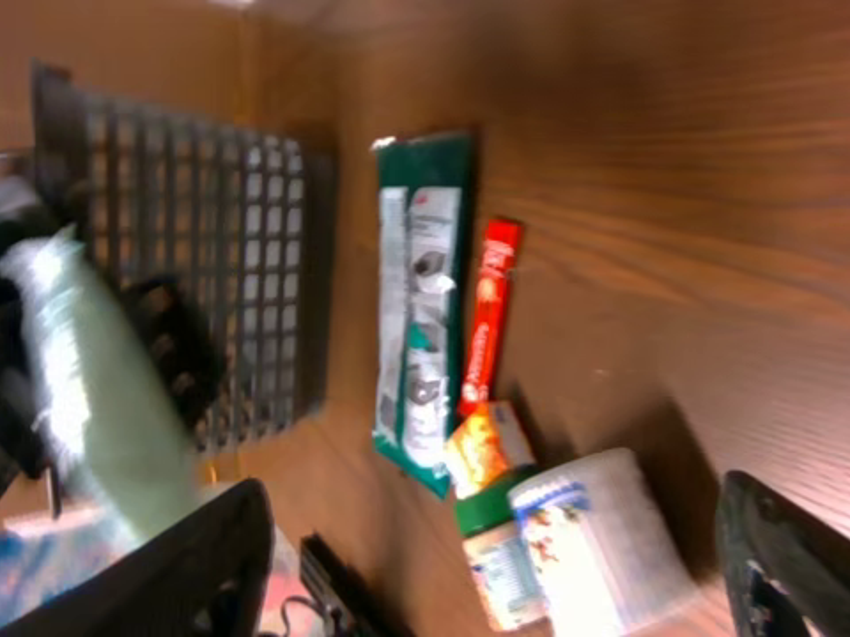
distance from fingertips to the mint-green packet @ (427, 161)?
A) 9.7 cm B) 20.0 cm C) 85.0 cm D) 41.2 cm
D)
